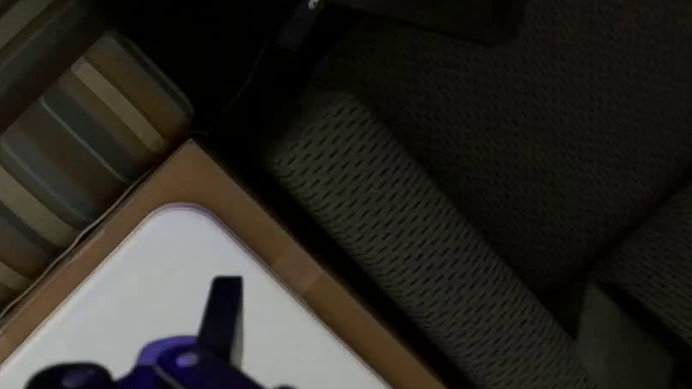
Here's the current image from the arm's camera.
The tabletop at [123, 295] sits 596mm from the camera.
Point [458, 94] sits 873mm from the camera.
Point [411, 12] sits 632mm from the camera.
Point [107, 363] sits 601mm from the camera.
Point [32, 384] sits 101mm from the camera.
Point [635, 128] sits 943mm from the camera.
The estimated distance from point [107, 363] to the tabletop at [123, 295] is 72mm.
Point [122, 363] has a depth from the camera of 604mm.
